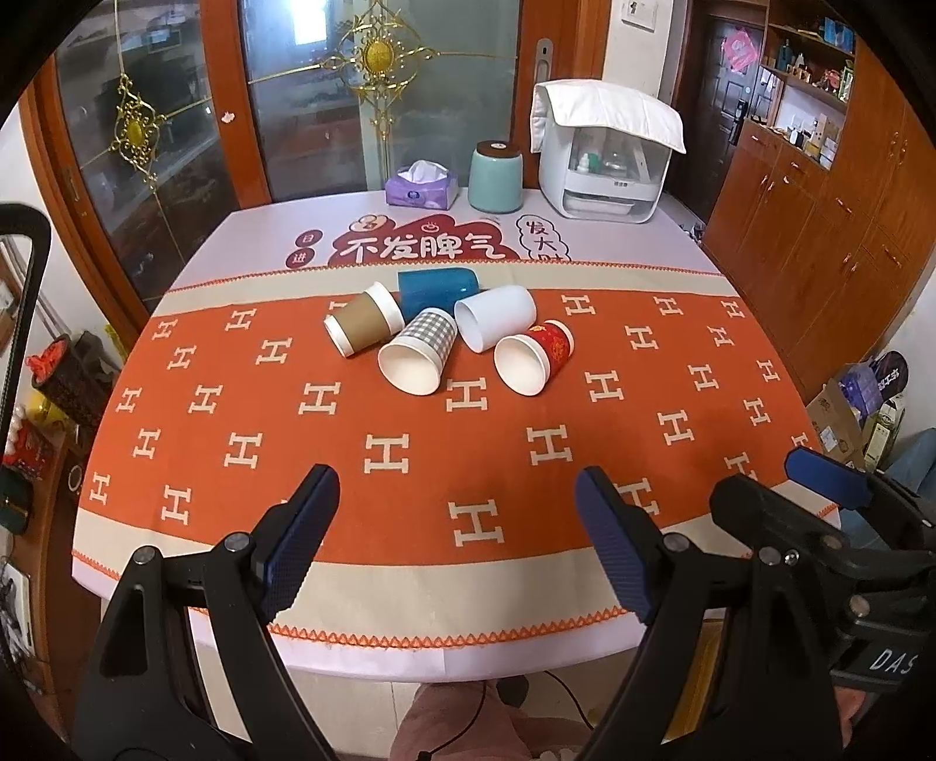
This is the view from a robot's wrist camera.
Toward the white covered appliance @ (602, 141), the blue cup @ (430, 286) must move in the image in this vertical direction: up.
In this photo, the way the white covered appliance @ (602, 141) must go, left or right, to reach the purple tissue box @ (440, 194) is left.
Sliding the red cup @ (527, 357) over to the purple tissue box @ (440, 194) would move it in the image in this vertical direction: up.
